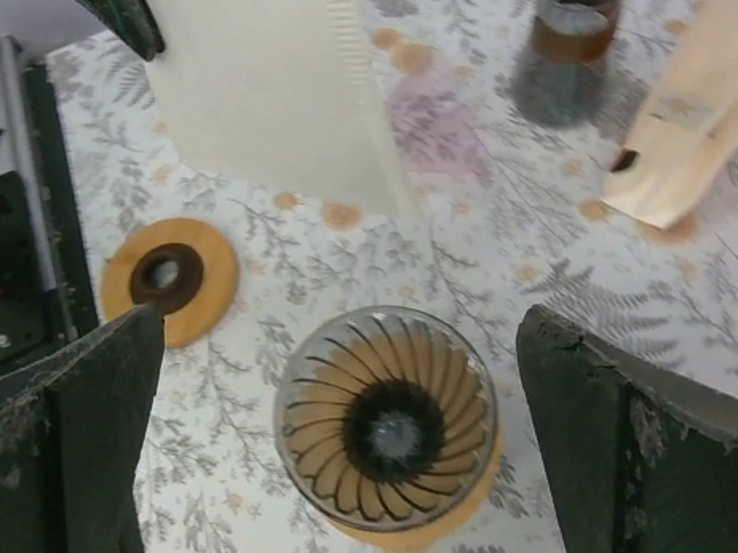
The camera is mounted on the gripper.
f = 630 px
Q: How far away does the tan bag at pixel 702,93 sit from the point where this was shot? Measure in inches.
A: About 17.4 in.
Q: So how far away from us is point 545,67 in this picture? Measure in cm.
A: About 51.1 cm.
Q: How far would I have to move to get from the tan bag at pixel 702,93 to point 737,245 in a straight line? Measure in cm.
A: About 12.7 cm.
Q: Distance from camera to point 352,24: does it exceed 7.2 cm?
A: Yep.
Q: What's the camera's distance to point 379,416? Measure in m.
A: About 0.377 m.
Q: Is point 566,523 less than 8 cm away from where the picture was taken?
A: Nope.
